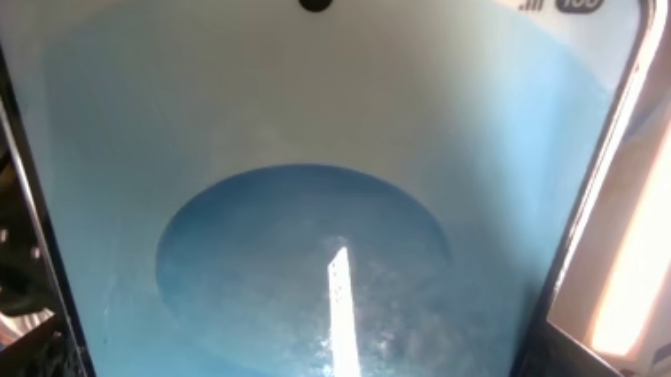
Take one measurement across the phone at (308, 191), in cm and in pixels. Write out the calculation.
True size ~ 7.0 cm
Endpoints: (25, 191), (595, 191)
Apparent size = 595 - 25 = 570 px
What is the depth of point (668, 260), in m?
1.756
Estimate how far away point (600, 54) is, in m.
0.061
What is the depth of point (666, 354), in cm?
201.2
